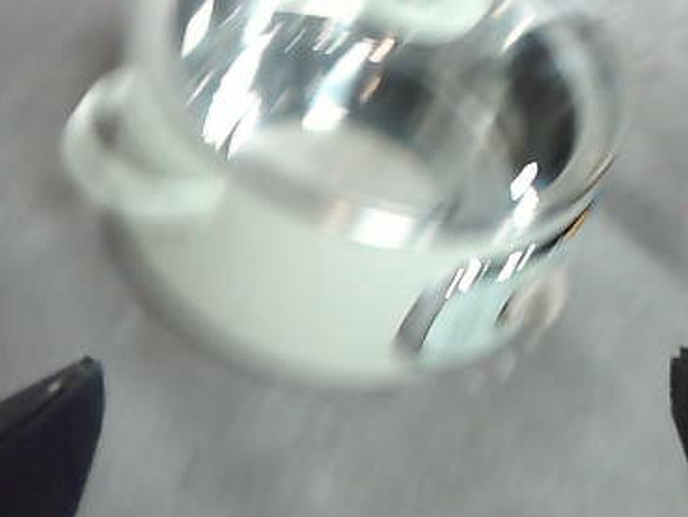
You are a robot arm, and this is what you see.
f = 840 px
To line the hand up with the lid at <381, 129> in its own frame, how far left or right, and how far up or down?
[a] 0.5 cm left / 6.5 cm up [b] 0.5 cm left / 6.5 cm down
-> b
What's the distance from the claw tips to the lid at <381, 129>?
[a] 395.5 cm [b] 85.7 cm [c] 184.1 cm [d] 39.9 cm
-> d
